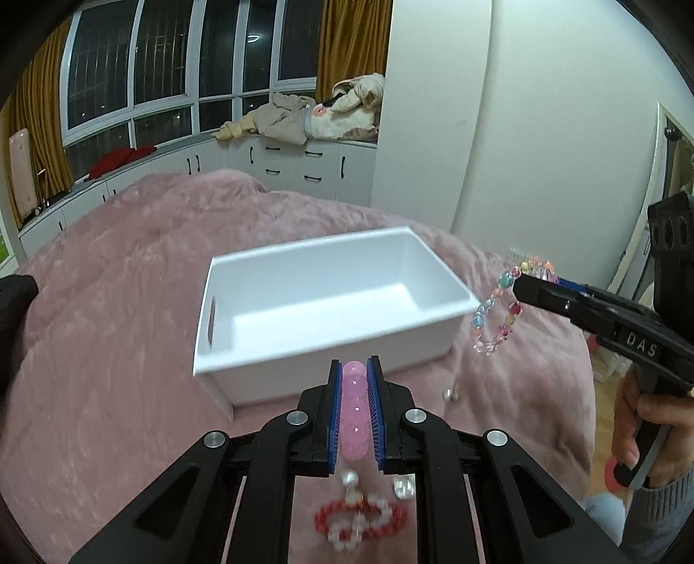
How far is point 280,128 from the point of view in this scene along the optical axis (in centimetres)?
139.7

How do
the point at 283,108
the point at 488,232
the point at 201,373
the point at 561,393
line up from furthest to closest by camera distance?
the point at 283,108
the point at 488,232
the point at 561,393
the point at 201,373

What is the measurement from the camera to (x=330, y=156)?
1.44 m

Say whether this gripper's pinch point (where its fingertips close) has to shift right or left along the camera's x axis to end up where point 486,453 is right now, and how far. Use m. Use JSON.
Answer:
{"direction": "right", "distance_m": 0.039}

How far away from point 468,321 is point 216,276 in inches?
14.43

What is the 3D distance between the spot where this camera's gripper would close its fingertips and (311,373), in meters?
0.14

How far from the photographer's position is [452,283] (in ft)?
0.99

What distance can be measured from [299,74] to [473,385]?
8.182 feet

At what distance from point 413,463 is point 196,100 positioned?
2.91 metres

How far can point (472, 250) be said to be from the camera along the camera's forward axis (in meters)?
0.53

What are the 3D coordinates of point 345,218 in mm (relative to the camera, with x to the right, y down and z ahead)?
(-11, -188, 597)

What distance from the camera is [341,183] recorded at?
1.52m

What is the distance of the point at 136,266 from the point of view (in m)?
0.41

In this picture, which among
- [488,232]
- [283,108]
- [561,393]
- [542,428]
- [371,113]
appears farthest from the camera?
[283,108]

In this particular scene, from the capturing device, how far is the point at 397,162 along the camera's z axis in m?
0.98

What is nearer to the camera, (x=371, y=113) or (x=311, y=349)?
(x=311, y=349)

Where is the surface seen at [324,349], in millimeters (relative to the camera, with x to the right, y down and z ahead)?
(-22, 44, 232)

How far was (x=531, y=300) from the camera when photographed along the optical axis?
141 mm

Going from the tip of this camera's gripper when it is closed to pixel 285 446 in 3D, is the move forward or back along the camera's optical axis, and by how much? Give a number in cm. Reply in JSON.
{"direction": "back", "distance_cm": 6.5}

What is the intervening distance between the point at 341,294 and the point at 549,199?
1.03m

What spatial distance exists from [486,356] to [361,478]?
223 millimetres

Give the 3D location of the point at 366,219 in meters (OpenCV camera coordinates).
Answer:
(0.038, -0.184, 0.597)

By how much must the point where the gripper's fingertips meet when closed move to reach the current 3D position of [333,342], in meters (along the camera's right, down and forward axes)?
(-0.013, 0.002, 0.093)

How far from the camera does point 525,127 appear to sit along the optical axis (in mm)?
712

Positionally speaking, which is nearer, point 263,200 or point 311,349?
point 311,349

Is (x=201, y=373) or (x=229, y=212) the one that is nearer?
(x=201, y=373)

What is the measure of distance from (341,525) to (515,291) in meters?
0.24
